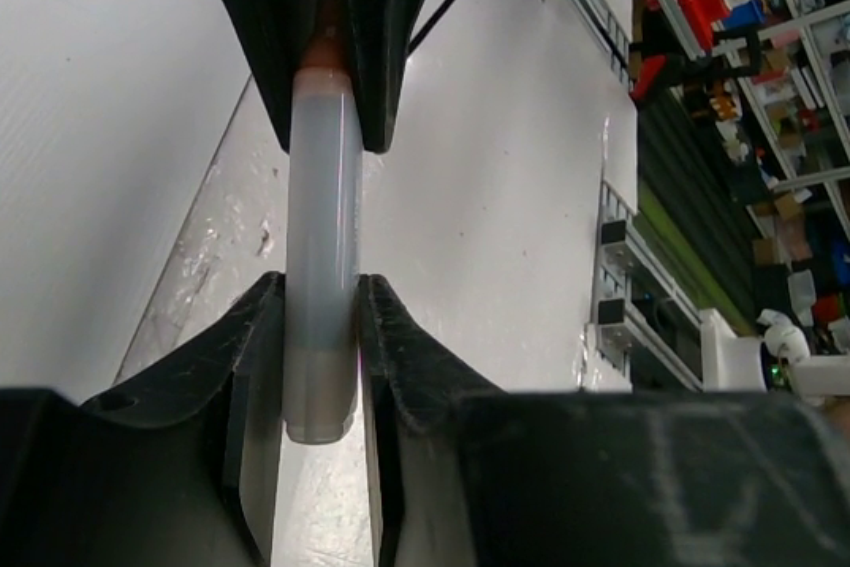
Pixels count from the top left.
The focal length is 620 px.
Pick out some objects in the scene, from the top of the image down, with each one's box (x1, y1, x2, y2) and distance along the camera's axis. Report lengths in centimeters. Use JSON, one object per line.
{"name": "cardboard box", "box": [763, 49, 791, 71], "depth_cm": 411.7}
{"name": "red plastic object", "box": [630, 55, 666, 101], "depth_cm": 93.1}
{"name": "cardboard box", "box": [765, 101, 790, 122], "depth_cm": 440.7}
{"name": "red plastic object", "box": [798, 108, 820, 131], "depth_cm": 439.0}
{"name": "cardboard box", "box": [779, 131, 803, 150], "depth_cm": 457.7}
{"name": "cardboard box", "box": [774, 193, 803, 220], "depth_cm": 510.2}
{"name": "cardboard box", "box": [753, 238, 780, 266], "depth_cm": 519.4}

